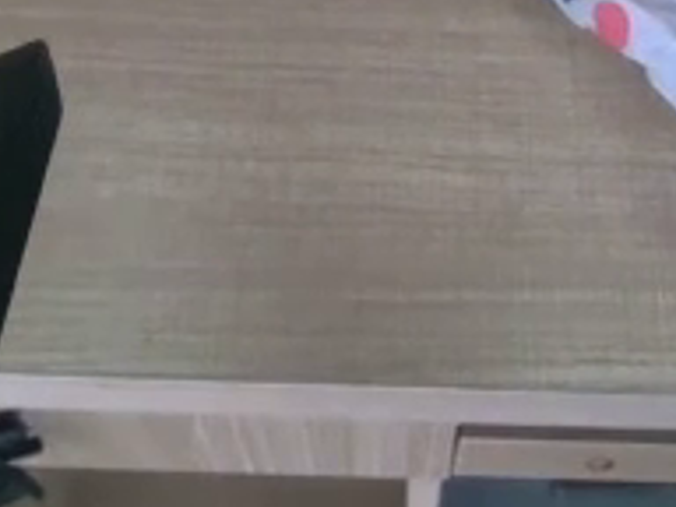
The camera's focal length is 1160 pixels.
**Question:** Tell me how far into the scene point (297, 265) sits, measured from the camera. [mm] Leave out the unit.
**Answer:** 353

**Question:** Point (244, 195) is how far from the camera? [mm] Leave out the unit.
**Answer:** 364

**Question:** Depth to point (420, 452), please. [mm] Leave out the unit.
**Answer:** 442

